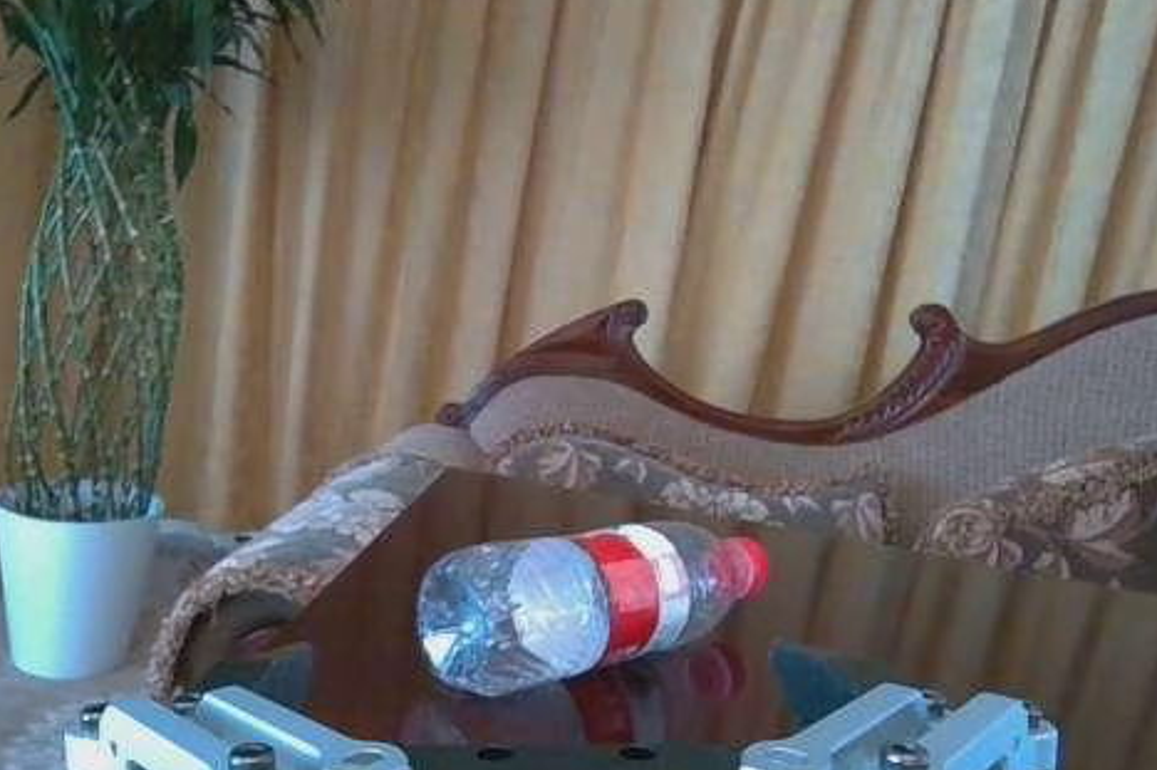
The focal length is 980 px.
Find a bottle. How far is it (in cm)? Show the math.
Location: (578, 600)
Opposite edges: (579, 534), (606, 667)
Size in pixels = √((606 − 579)² + (667 − 534)²) = 136 px
True size ≈ 6.0 cm
Distance from the camera = focal length × true size ÷ size in pixels = 980 × 6.0 ÷ 136 = 43.2 cm
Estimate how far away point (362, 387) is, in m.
2.57
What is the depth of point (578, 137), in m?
2.35
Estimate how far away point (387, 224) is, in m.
2.47
